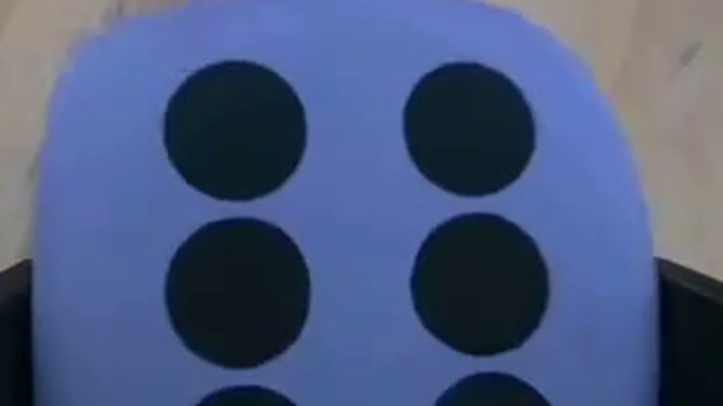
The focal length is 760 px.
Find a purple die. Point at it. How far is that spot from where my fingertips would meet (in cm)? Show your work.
Where the fingertips would meet: at (340, 289), depth ≈ 10.9 cm
Purple die: at (346, 344), depth ≈ 8.4 cm
Ahead = object depth - fingertip depth = 8.4 - 10.9 = -2.5 cm
Right of the fingertips ≈ -0.2 cm
Down from the fingertips ≈ 0.2 cm
Total distance = sqrt(ahead^2 + right^2 + down^2) = sqrt((-2.5)^2 + (-0.2)^2 + 0.2^2) = 2.5 cm
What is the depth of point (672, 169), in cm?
16.6
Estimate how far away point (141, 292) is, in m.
0.08
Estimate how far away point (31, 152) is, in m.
0.15
